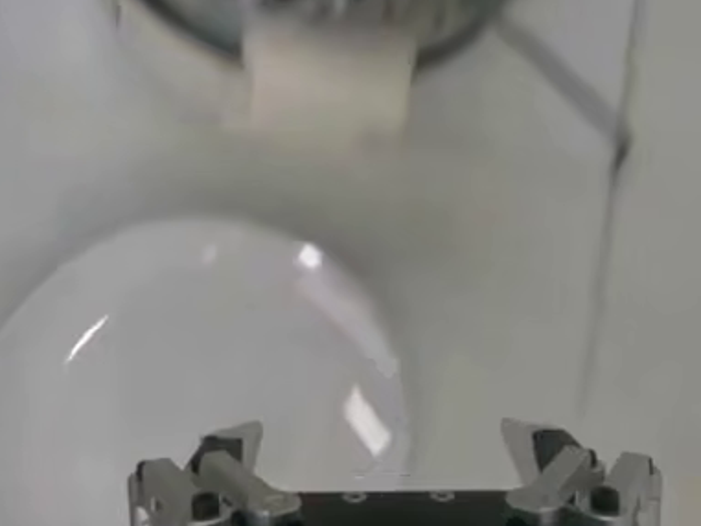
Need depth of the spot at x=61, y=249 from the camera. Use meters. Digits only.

0.44

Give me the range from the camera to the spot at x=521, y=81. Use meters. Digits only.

0.55

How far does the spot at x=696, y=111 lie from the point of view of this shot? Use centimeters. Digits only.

59

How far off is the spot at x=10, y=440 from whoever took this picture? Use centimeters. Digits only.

42

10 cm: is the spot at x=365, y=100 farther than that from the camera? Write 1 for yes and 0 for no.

1

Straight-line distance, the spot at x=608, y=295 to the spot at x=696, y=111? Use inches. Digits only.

8

